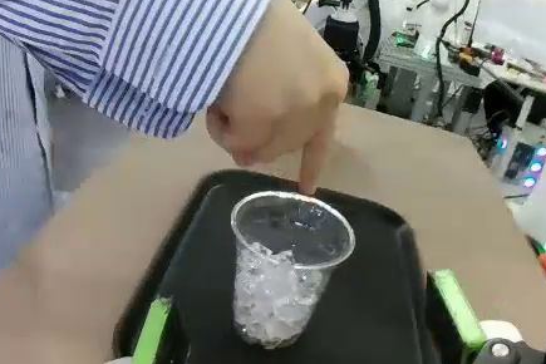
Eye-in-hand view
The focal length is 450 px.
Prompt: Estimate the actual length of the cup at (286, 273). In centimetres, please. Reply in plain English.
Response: About 12.4 centimeters.

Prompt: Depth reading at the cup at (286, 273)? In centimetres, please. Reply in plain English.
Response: The depth is 30.8 centimeters.

